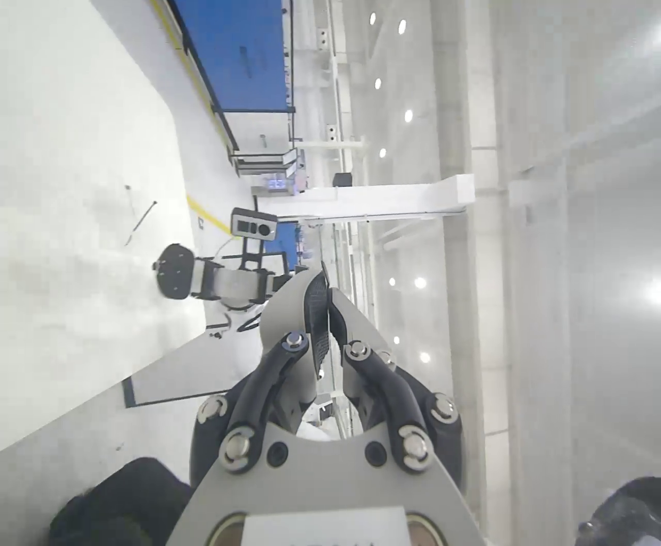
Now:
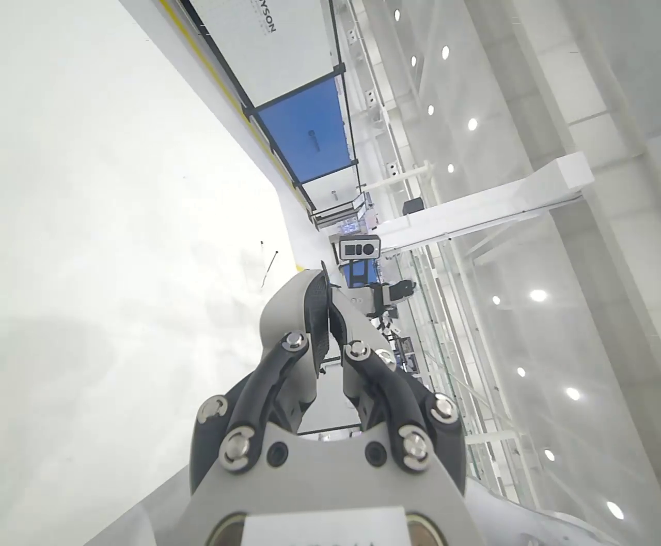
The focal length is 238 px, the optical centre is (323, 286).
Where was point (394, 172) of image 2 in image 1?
[332, 137]
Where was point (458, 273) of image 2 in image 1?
[368, 254]
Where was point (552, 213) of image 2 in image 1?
[443, 219]
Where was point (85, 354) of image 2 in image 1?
out of view
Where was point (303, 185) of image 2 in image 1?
[226, 114]
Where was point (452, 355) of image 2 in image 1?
hidden
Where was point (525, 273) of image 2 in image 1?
[414, 263]
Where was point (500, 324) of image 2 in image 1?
[387, 301]
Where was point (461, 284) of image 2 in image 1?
[369, 264]
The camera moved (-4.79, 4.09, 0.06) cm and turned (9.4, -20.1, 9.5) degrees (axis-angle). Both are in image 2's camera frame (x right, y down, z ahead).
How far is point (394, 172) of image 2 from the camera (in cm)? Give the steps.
In image 1: (332, 137)
Lens distortion: small
Corrected for the turn = (332, 137) rotated by (-9.4, 20.1, -9.5) degrees = (394, 174)
Parallax in y = 174 - 172 = 2 px, too small to triangulate
Depth by eye ≈ 432.8 cm
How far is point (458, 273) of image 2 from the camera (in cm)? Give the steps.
In image 1: (368, 254)
Lens distortion: small
Corrected for the turn = (368, 254) rotated by (-9.4, 20.1, -9.5) degrees = (460, 276)
Parallax in y = 276 - 273 = 3 px, too small to triangulate
Depth by eye ≈ 442.3 cm
